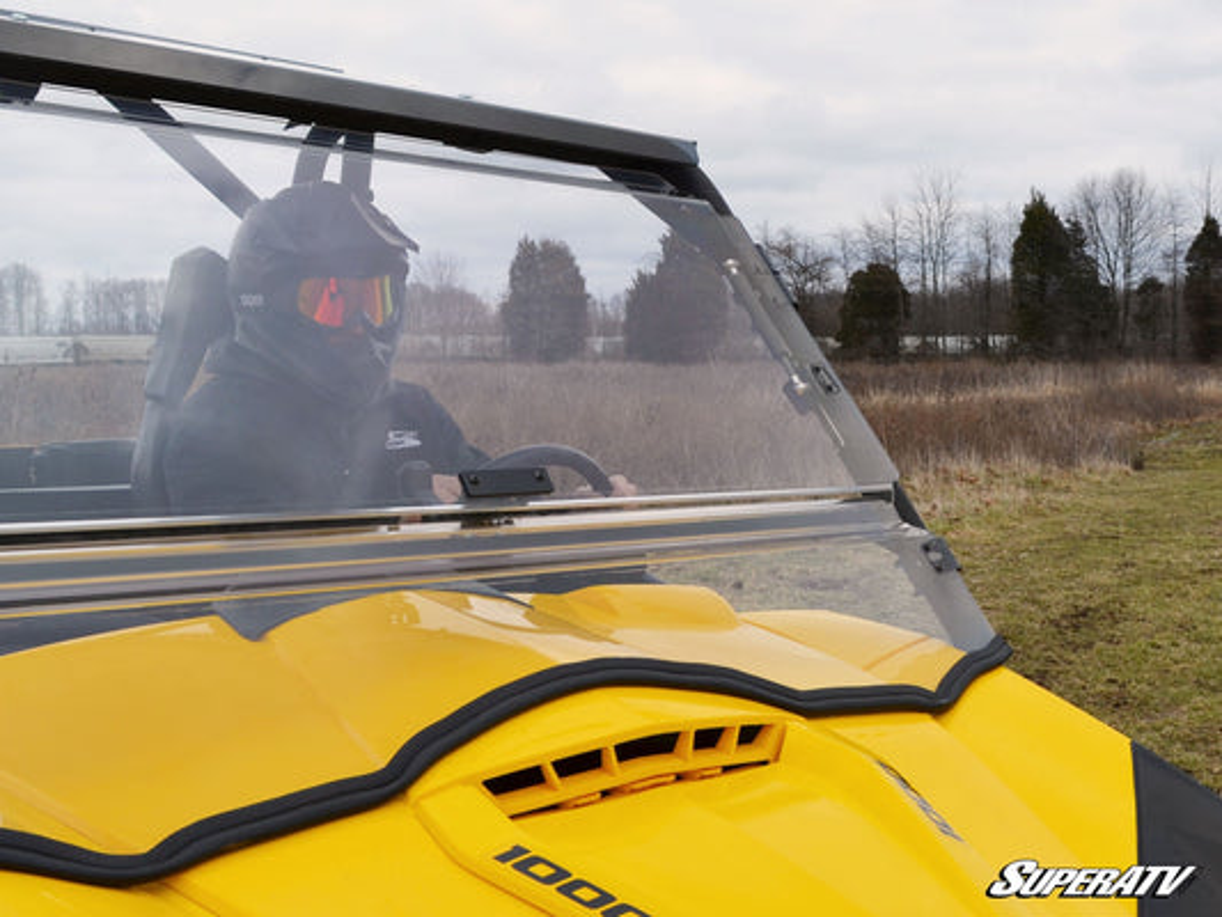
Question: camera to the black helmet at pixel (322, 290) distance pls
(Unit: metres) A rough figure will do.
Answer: 2.4m

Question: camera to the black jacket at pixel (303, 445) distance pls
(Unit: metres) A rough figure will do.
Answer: 2.4m

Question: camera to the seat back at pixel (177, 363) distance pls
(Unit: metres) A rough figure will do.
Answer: 2.4m

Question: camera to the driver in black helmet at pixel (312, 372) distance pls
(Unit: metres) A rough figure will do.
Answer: 2.4m

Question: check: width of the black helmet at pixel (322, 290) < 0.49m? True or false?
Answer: true

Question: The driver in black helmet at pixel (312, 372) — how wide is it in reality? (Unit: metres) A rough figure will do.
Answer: 0.5m

